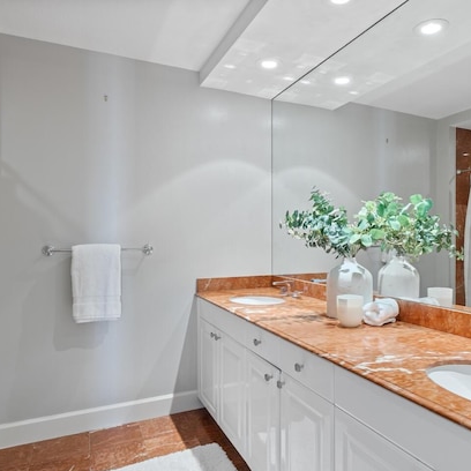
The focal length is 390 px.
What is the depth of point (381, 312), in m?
1.74
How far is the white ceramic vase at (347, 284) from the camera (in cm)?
192.6
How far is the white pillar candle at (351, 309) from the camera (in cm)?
168.5
